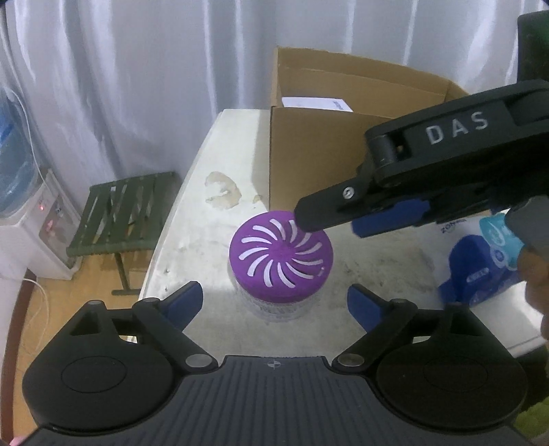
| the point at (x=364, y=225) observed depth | 14.6 centimetres. |
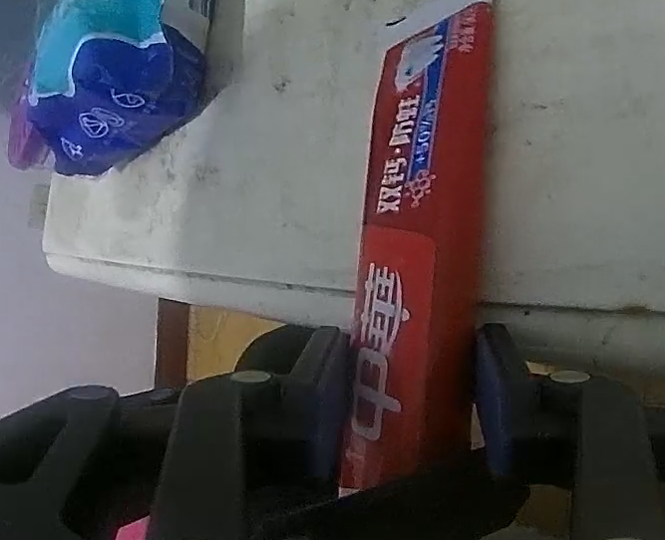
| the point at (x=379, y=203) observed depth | 16.3 centimetres. |
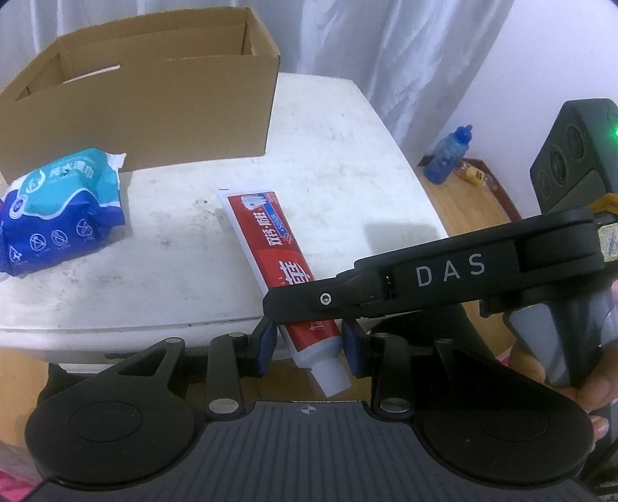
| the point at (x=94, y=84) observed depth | 14.7 centimetres. |
